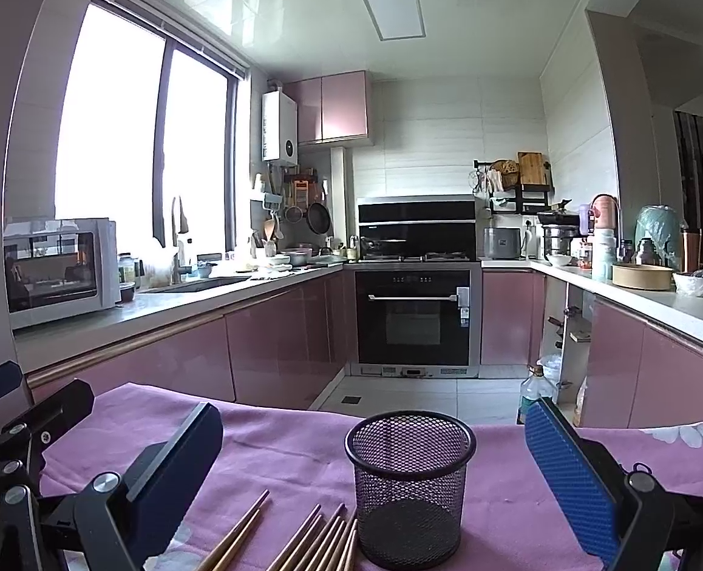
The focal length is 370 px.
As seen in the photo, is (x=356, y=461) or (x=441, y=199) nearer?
(x=356, y=461)

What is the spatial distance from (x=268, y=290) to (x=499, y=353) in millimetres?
1551

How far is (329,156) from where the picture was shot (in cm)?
282.1

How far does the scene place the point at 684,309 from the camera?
0.550m

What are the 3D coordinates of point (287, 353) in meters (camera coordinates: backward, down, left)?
(-1.603, 0.297, 0.283)

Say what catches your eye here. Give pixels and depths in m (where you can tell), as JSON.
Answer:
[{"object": "empty black mesh cup", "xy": [408, 488]}, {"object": "microwave", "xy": [59, 270], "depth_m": 0.679}, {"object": "oven", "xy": [411, 315], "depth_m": 2.337}, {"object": "plastic bottle", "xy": [533, 388], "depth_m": 1.541}]

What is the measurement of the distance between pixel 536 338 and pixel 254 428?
213.6cm

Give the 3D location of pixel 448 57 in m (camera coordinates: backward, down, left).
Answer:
(-2.198, -1.614, -0.659)

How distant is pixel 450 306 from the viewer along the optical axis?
2260mm

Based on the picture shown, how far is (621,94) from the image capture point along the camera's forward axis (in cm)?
126.9

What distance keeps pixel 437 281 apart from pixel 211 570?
2170 mm

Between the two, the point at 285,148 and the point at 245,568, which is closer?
the point at 245,568

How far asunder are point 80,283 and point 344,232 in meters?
2.210

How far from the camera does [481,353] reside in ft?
7.370

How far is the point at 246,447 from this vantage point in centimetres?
37.3

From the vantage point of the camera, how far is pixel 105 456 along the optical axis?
1.059 ft

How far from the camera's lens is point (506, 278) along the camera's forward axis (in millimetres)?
2142

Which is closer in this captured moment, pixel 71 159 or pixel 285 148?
pixel 71 159
